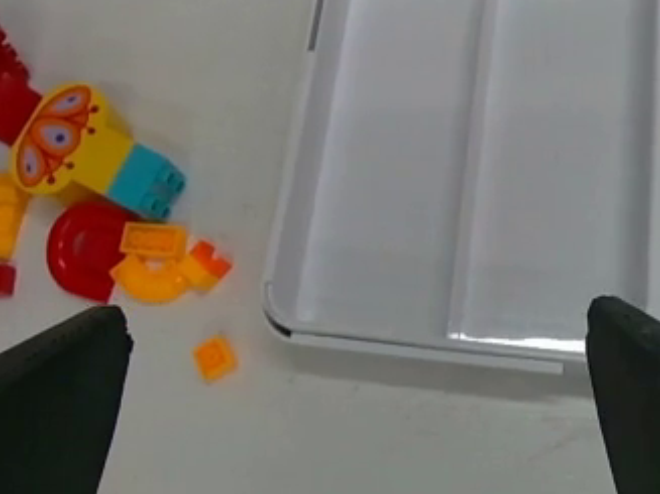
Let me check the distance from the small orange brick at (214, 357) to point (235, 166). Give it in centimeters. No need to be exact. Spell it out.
ten centimetres
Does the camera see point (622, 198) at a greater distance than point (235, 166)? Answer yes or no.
no
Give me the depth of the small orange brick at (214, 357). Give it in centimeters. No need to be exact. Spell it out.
forty centimetres
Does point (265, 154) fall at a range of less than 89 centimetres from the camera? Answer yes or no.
yes
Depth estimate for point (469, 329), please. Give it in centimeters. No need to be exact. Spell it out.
thirty-six centimetres
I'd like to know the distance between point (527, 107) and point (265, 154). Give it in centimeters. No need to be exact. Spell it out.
fourteen centimetres
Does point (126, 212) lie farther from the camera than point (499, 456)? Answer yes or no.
yes
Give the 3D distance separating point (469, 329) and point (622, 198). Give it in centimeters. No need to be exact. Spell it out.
nine centimetres
